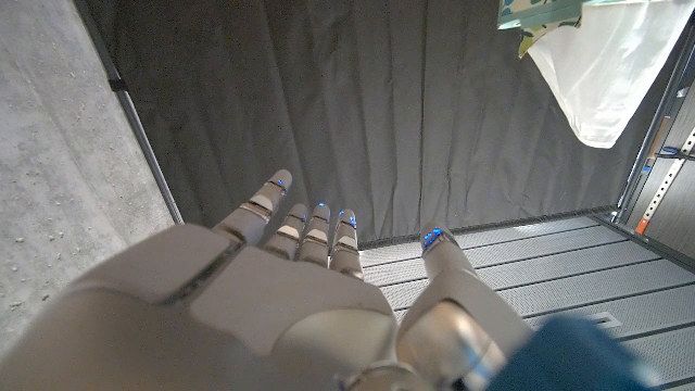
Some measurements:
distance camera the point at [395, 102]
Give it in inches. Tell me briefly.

Approximately 26.3 in.

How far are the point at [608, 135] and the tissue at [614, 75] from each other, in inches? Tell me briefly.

Around 1.3 in, point to point.

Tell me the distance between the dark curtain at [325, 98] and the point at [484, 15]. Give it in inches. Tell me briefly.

Estimated: 17.4 in.

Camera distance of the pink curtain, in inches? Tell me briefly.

I'd need a view that shows the pink curtain, and this one doesn't.

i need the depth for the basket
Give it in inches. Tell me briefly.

I can't spot any basket.

